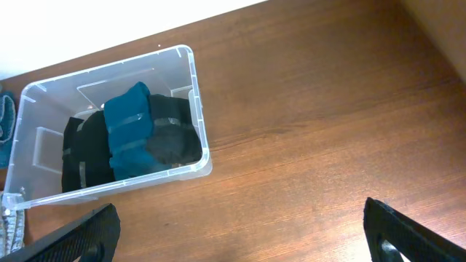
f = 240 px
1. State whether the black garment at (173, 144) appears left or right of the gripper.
Left.
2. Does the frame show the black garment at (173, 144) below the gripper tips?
No.
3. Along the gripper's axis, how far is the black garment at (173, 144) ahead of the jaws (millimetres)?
358 mm.
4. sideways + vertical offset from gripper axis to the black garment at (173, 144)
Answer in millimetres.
Left by 120 mm; down by 158 mm.
